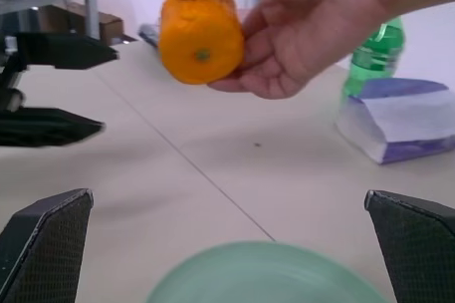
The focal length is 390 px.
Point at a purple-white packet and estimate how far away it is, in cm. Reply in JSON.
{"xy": [403, 119], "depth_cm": 47.7}
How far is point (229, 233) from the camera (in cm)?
38.6
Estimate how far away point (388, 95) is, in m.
0.49
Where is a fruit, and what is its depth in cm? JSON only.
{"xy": [201, 36], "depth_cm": 25.8}
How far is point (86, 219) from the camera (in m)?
0.10
